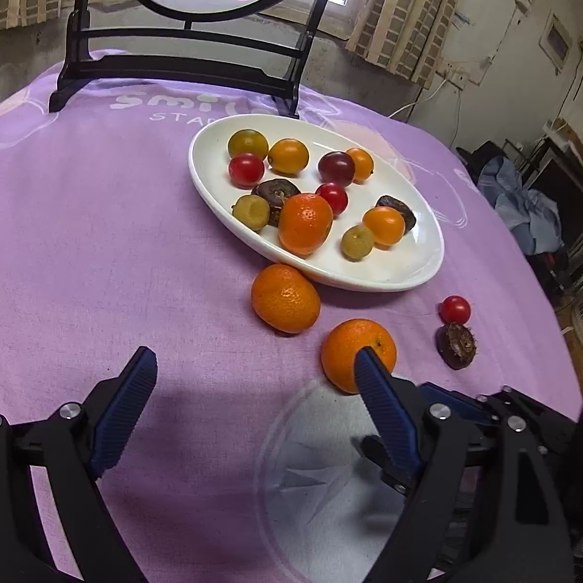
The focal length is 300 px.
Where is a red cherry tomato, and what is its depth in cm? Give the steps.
Position in the image: (335, 195)
Opposite edges: (324, 183), (344, 209)
Span in the image = √((344 − 324)² + (209 − 183)²) = 33 px
Real span ≈ 2.8 cm
Depth = focal length × real span ÷ span in the image = 300 × 2.8 ÷ 33 = 25.5 cm
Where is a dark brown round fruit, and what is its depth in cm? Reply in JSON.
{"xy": [413, 218], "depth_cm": 26.3}
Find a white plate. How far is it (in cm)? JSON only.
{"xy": [410, 262], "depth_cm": 24.4}
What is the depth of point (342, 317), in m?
0.203
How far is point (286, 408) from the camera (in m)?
0.154
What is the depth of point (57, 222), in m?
0.186
